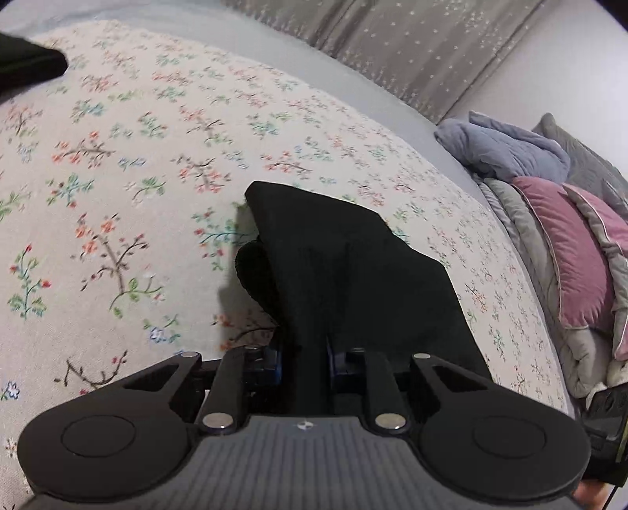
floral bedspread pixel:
column 118, row 177
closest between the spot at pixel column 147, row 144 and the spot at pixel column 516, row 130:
the spot at pixel column 147, row 144
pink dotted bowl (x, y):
can't see any pink dotted bowl
